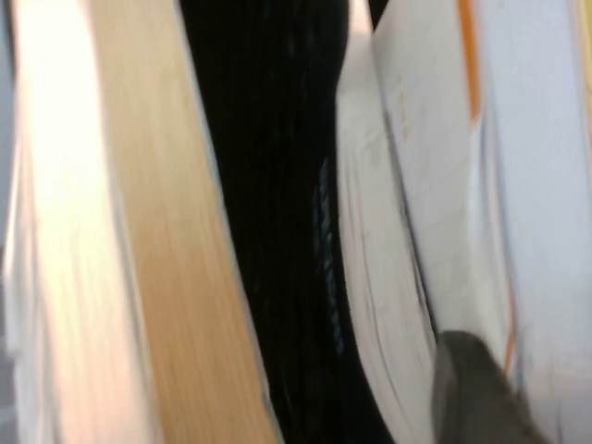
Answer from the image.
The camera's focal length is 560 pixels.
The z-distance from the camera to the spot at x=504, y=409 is 8 centimeters.
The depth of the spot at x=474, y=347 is 10 centimeters.
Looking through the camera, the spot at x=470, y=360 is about 10 centimeters away.
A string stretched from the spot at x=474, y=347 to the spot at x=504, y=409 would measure 2 centimeters.
